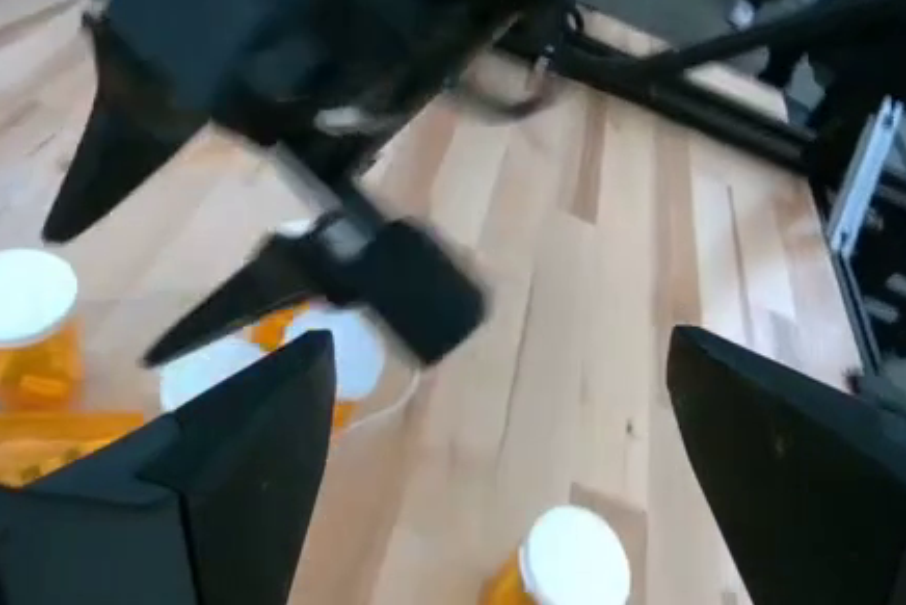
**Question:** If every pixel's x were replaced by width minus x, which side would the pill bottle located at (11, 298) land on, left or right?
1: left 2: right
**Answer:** 2

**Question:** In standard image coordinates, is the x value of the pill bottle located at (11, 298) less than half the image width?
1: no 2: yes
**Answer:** 2

